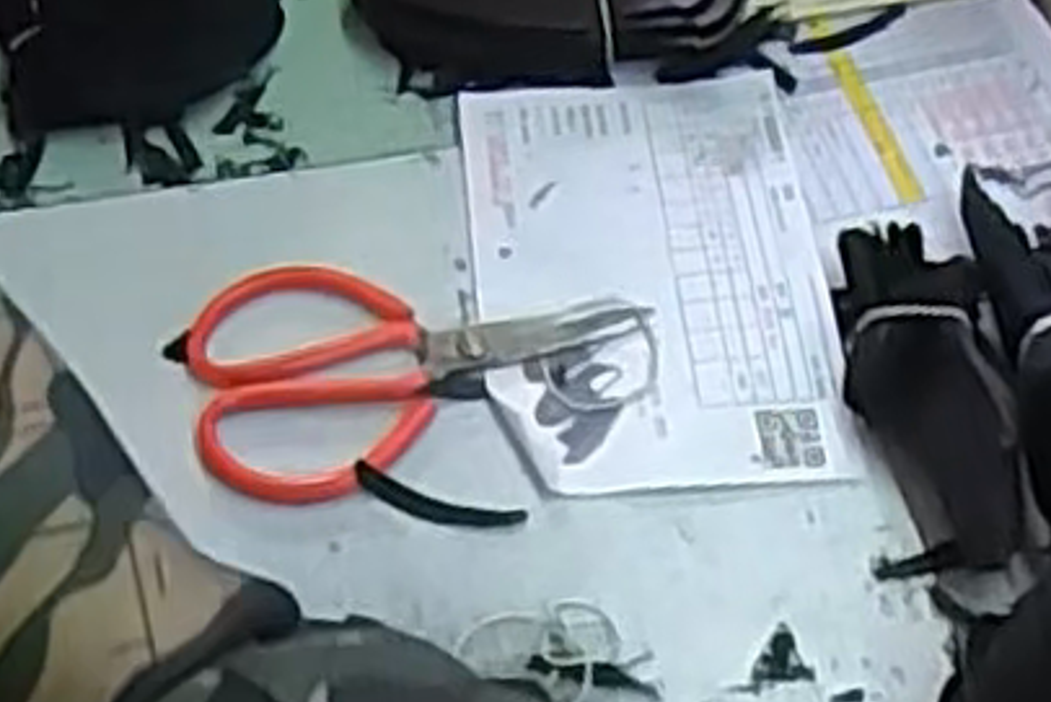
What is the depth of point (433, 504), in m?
0.66
